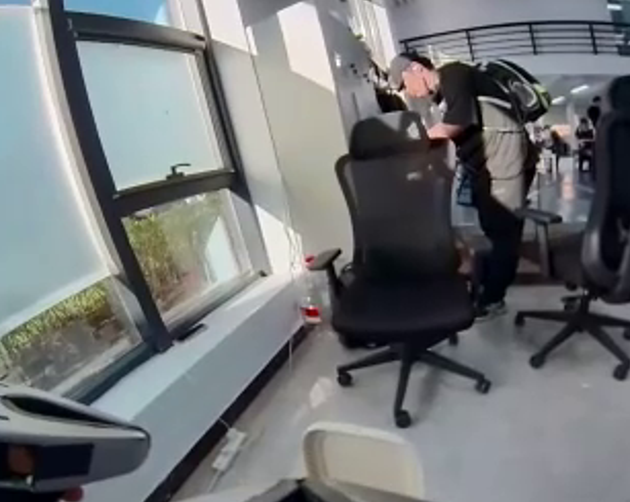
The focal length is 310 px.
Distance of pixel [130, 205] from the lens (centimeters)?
Looks like 124.3 centimeters.
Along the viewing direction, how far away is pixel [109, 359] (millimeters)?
1129 millimeters or so.
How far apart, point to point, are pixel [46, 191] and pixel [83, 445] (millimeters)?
Somewhere around 1294 millimeters.
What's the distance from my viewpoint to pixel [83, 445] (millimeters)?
Somewhere near 108 millimeters.
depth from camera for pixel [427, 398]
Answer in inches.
It's about 44.8 inches away.
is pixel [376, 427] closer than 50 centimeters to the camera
No
